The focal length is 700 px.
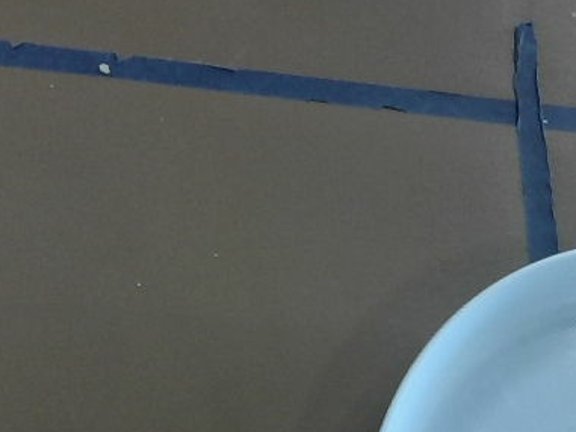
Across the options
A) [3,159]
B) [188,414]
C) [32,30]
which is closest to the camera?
[188,414]

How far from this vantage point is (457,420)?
179mm

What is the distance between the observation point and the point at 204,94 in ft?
0.76

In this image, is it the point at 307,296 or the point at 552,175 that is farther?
the point at 552,175

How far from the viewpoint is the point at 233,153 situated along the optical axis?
222mm

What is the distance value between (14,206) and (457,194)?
13.4cm

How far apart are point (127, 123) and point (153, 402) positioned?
0.09 metres

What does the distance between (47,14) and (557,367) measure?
0.19m

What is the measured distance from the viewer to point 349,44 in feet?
0.81

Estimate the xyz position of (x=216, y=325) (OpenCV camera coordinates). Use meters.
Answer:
(-0.020, 0.031, 0.196)

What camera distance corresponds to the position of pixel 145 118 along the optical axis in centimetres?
22.5

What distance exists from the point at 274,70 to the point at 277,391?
0.355ft

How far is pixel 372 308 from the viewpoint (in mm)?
203

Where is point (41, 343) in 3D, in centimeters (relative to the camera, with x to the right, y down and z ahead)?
(-6.6, 3.4, 19.0)

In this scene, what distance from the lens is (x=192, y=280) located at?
0.662ft

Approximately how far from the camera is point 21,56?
0.23 meters

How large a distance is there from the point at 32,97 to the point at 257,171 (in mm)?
74

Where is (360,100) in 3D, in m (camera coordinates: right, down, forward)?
(0.024, -0.038, 0.235)

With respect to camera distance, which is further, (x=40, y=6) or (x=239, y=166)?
(x=40, y=6)

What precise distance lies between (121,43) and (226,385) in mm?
120

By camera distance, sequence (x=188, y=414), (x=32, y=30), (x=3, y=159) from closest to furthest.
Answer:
(x=188, y=414)
(x=3, y=159)
(x=32, y=30)

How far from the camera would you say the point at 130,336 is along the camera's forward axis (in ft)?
0.63

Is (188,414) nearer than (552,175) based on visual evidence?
Yes
